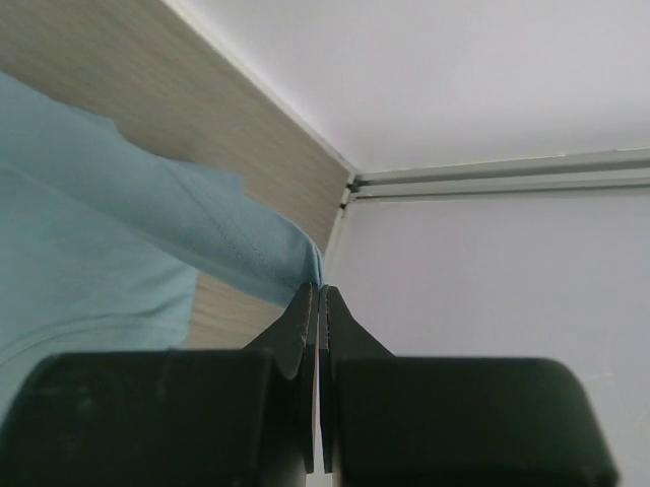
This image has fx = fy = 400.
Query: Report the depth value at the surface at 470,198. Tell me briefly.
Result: The surface at 470,198 lies at roughly 45.0 centimeters from the camera.
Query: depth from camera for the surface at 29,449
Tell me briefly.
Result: The range from the camera to the surface at 29,449 is 3.0 centimeters.
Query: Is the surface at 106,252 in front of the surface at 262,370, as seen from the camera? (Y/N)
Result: N
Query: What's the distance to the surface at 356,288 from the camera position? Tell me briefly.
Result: Seen from the camera, the surface at 356,288 lies at a depth of 49.4 centimeters.
